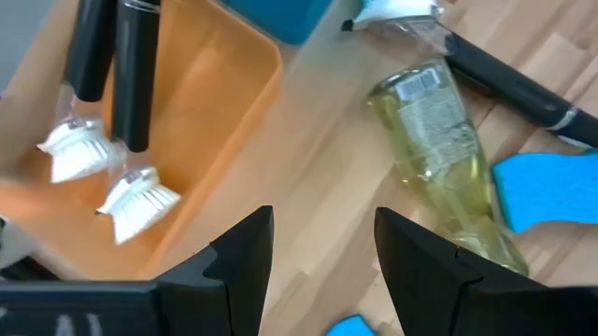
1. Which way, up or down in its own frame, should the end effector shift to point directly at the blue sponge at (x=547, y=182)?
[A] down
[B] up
[A]
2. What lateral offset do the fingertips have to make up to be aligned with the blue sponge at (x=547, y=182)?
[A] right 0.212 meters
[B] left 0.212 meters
[A]
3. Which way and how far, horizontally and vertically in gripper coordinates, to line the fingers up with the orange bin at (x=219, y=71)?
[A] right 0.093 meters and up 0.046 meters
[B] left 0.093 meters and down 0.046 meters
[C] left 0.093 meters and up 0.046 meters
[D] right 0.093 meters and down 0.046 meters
[C]
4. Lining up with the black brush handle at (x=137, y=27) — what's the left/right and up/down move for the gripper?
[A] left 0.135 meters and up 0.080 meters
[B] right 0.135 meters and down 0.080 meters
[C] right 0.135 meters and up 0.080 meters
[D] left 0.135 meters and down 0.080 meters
[A]
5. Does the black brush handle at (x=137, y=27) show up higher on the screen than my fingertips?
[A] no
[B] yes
[B]
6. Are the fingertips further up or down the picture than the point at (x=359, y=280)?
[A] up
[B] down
[A]
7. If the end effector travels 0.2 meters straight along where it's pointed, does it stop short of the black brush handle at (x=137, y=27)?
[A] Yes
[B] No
[B]
